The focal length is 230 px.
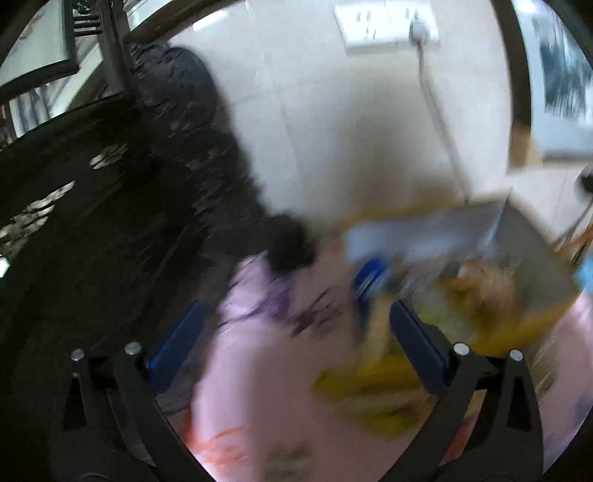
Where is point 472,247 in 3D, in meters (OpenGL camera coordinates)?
(0.339, -0.022, -0.340)

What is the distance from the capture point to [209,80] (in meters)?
0.255

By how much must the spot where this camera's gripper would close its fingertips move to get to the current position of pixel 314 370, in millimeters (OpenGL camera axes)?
(27, -156, -151)

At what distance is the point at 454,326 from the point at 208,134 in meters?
0.438

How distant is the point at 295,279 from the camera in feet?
1.423

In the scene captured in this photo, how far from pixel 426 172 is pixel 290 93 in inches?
11.59

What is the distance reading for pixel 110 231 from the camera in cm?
22.5

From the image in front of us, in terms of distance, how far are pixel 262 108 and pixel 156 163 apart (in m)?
0.205

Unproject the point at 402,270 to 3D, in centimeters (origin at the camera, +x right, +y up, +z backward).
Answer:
(15.6, -5.1, -30.7)

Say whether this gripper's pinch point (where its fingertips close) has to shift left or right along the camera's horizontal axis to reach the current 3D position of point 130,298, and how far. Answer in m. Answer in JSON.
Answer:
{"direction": "left", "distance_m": 0.222}

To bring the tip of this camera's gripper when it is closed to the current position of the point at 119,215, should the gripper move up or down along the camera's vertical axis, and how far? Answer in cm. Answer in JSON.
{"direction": "up", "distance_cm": 6.4}

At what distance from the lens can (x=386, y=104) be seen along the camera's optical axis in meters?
0.319

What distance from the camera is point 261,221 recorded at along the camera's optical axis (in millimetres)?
402

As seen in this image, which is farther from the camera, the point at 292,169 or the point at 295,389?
the point at 292,169

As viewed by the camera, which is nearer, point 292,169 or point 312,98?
point 312,98

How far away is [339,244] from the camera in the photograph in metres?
0.473

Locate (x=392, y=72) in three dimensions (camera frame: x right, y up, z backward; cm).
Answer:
(15.9, 27.1, -27.9)

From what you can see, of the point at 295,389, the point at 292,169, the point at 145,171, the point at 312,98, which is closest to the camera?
the point at 295,389

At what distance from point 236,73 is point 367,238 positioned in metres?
0.361

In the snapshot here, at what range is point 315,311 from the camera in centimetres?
36.3

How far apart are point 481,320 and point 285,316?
0.307 meters

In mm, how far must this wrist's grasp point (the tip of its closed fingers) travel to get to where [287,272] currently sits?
326

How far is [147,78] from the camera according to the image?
235 mm

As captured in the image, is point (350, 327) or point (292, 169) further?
point (292, 169)

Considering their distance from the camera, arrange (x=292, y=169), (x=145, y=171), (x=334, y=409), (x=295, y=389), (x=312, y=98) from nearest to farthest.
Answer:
(x=334, y=409), (x=295, y=389), (x=145, y=171), (x=312, y=98), (x=292, y=169)

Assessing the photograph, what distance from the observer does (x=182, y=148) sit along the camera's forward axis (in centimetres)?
32.0

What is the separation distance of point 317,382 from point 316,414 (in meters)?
0.049
